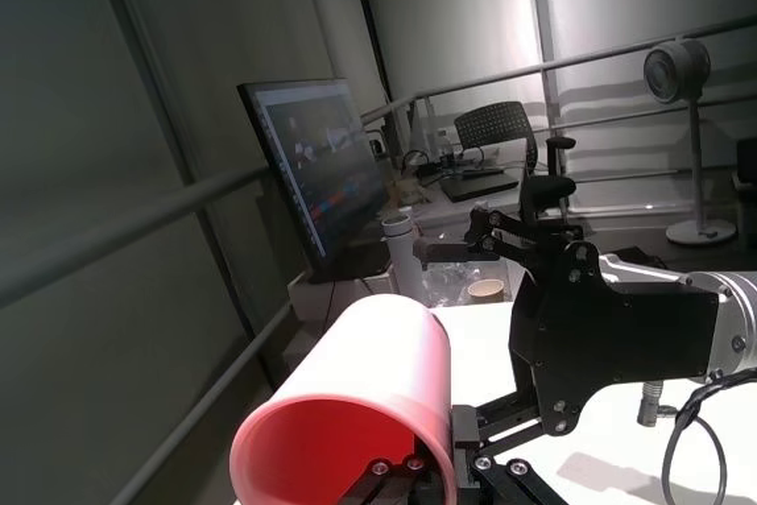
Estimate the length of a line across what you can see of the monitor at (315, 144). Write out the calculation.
Actual size ≈ 36.1 cm
Edge pixels: (290, 82), (353, 235)
Size in pixels = √((353 - 290)² + (235 - 82)²) = 165 px
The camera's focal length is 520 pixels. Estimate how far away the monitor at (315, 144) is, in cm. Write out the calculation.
Distance from the camera = focal length × actual size / size in pixels = 520 × 36.1 / 165 = 113.8 cm
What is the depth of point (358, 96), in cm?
273.5
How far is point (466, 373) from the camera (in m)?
0.619
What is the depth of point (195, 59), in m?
1.405
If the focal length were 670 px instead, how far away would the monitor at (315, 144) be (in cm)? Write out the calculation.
Distance from the camera = focal length × actual size / size in pixels = 670 × 36.1 / 165 = 146.6 cm
